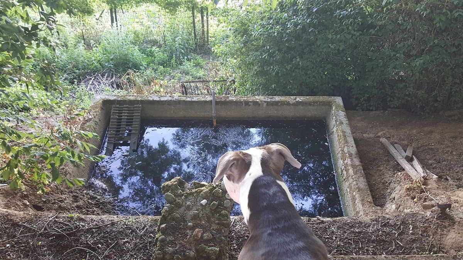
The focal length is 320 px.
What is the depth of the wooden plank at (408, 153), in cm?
468.4
